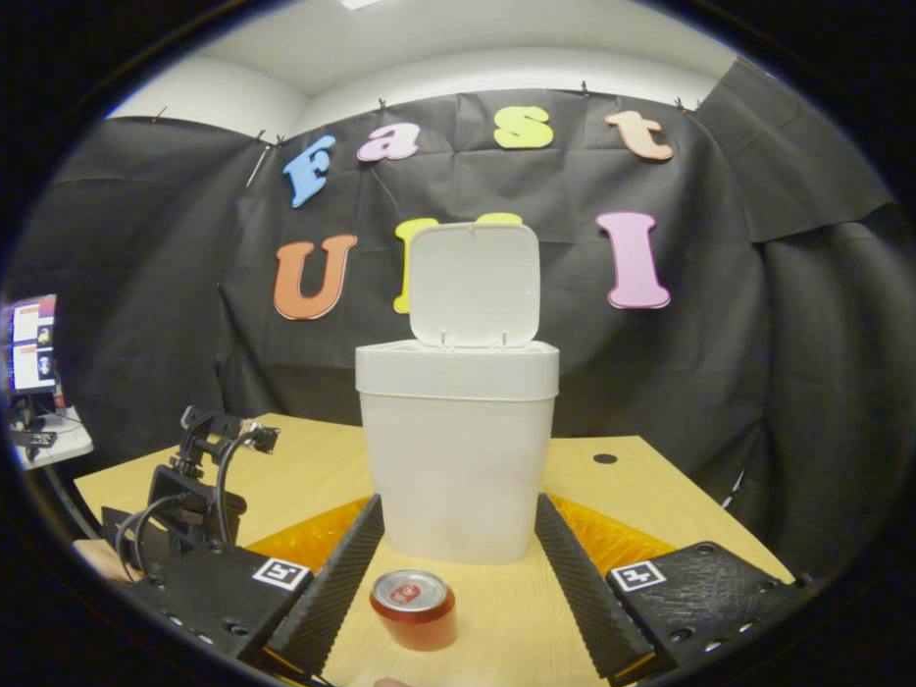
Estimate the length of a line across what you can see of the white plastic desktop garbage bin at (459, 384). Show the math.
Real size ≈ 18.4 cm
Edge pixels: (359, 393), (556, 393)
Size in pixels = 556 - 359 = 197 px
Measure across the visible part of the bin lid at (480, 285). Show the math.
Real size ≈ 19.0 cm
Edge pixels: (408, 285), (539, 285)
Size in pixels = 539 - 408 = 131 px
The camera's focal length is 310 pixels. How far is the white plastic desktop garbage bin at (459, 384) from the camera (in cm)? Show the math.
Depth = focal length · real size / size in pixels = 310 · 18.4 / 197 = 29.0 cm
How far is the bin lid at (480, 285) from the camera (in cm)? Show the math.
Depth = focal length · real size / size in pixels = 310 · 19.0 / 131 = 45.0 cm
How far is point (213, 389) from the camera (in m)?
0.88
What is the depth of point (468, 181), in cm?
77.0
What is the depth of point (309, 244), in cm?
86.7
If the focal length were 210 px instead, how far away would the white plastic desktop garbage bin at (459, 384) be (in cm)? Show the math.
Depth = focal length · real size / size in pixels = 210 · 18.4 / 197 = 19.6 cm
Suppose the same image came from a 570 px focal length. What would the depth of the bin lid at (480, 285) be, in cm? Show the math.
Depth = focal length · real size / size in pixels = 570 · 19.0 / 131 = 82.7 cm
